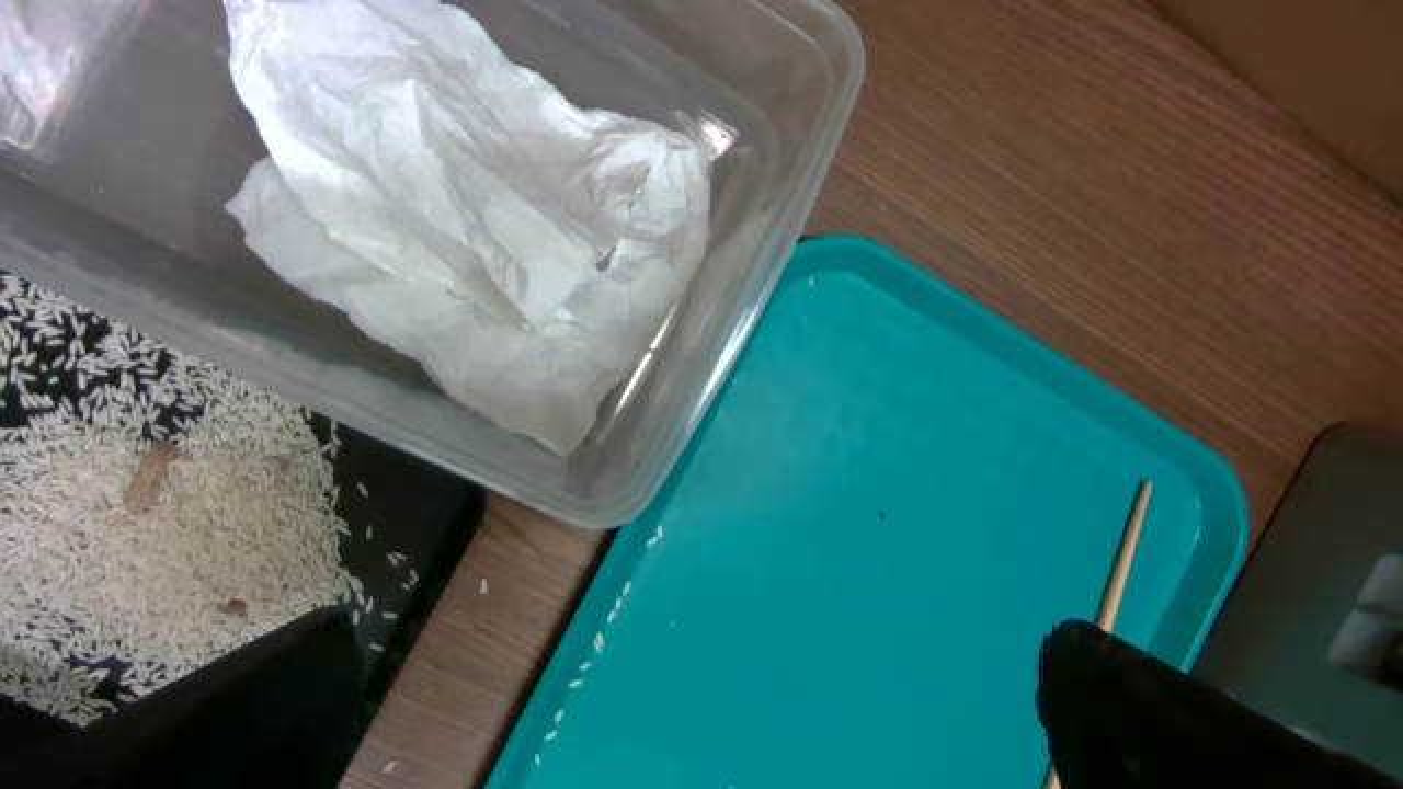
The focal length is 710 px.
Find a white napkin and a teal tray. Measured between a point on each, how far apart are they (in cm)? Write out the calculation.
White napkin: pixel (478, 211), depth: about 24.9 cm
Teal tray: pixel (873, 535), depth: about 34.9 cm
Gap in the image plane: about 21.0 cm
Depth gap = 34.9 - 24.9 = 10.0 cm
Straight-line distance = sqrt(gap in the image plane^2 + depth gap^2) = sqrt(21.0^2 + 10.0^2) = 23.3 cm
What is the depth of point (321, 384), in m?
0.26
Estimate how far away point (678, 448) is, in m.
0.23
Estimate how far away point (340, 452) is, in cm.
29.9
